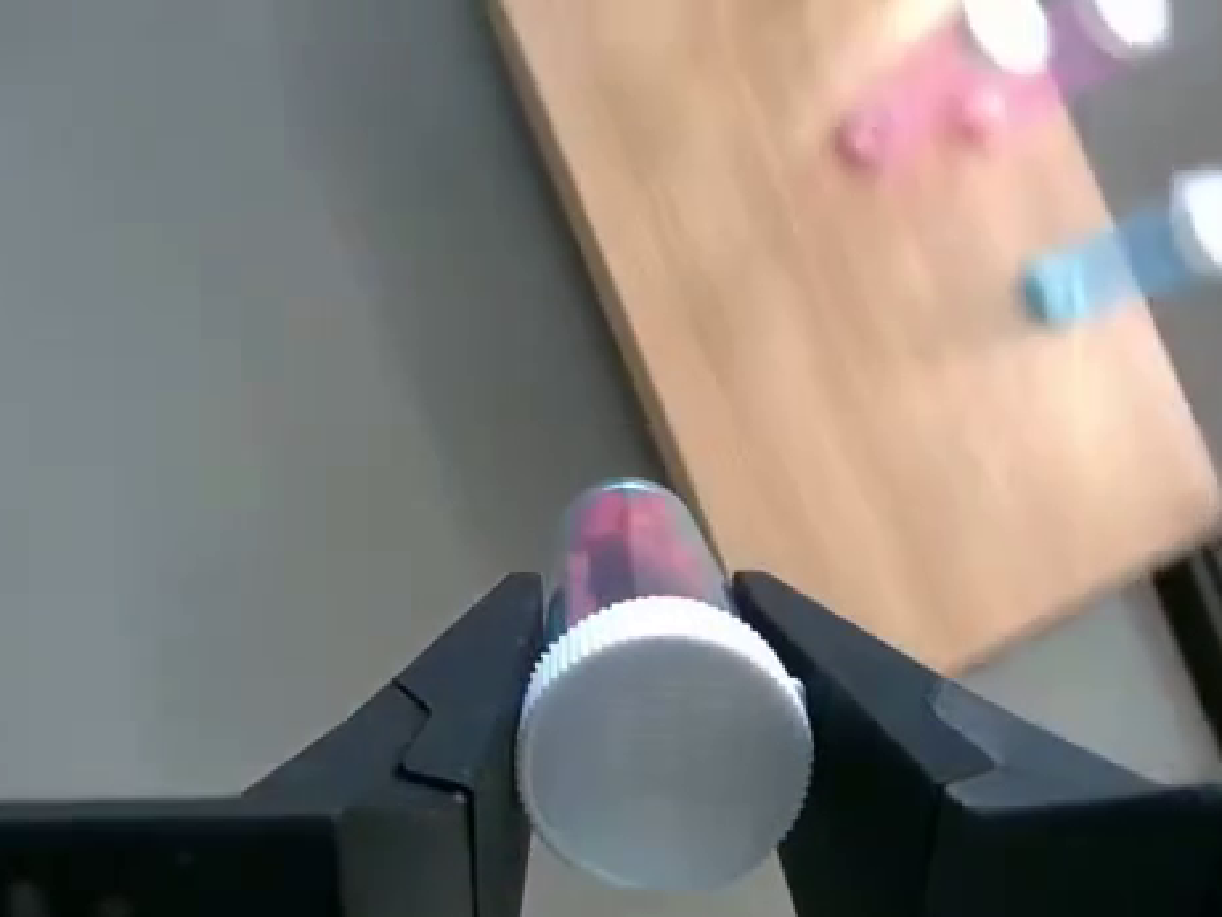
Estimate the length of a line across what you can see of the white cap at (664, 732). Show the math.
Actual span ≈ 2.6 cm
Opposite edges: (664, 597), (664, 889)
Span in pixels = 889 - 597 = 292 px
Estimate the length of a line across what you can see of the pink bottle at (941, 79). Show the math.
Actual span ≈ 3.6 cm
Opposite edges: (913, 45), (987, 132)
Span in pixels = √((987 - 913)² + (132 - 45)²) = 114 px
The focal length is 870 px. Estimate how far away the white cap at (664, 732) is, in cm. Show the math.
Distance = focal length · actual span / span in pixels = 870 · 2.6 / 292 = 7.7 cm
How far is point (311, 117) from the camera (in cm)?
26.8
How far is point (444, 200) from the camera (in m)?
0.276
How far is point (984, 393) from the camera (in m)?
0.266
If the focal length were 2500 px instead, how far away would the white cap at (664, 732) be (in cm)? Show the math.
Distance = focal length · actual span / span in pixels = 2500 · 2.6 / 292 = 22.3 cm
